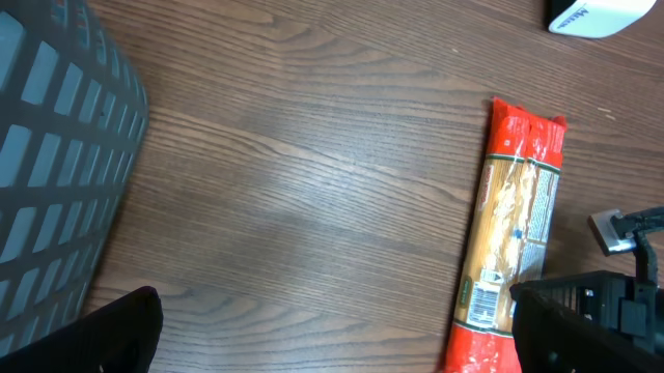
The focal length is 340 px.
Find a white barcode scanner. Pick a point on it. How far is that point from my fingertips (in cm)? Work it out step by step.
Where the fingertips would meet: at (330, 306), depth ≈ 9.5 cm
White barcode scanner: at (586, 19), depth ≈ 36.8 cm
Ahead = object depth − fingertip depth = 36.8 − 9.5 = 27.3 cm
Right of the fingertips ≈ 28.0 cm
Down from the fingertips ≈ -22.0 cm
Straight-line distance = √(ahead² + right² + down²) = √(27.3² + 28.0² + (-22.0)²) = 44.9 cm
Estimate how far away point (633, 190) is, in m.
0.415
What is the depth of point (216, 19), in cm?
33.0
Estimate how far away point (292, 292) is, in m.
0.342
